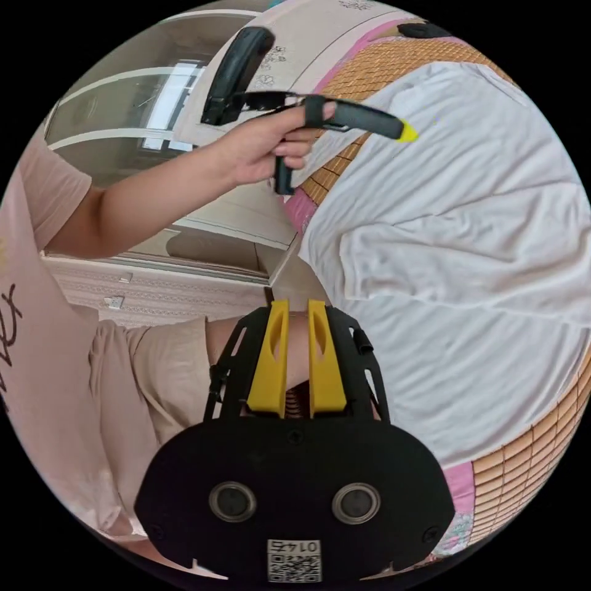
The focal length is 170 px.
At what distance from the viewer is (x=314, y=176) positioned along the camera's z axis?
305 mm
